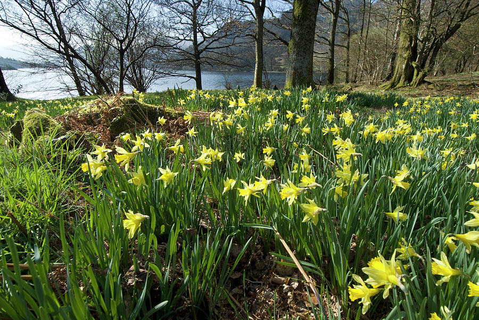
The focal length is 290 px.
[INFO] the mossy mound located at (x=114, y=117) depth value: 7.7 ft
